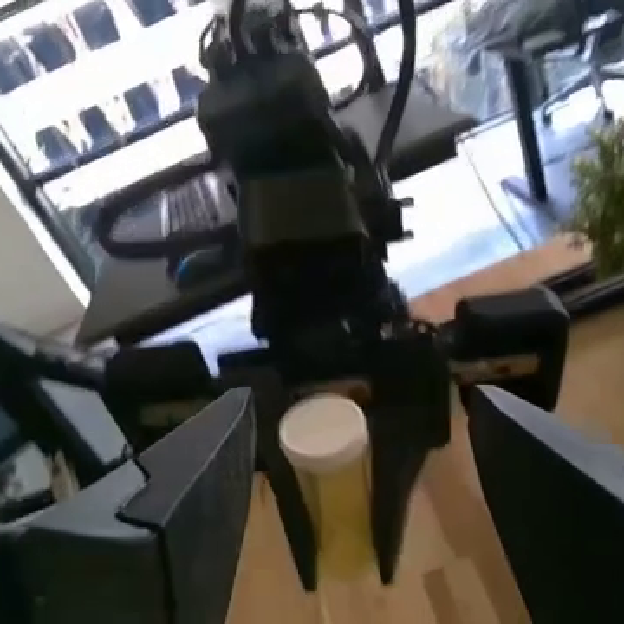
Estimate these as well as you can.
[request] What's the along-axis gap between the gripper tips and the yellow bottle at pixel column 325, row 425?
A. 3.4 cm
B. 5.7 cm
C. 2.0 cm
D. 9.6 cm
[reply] B
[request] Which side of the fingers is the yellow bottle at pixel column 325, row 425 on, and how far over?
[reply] Left: 0.9 cm.
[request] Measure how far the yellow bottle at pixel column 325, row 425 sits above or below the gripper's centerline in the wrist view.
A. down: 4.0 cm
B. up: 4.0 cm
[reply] A
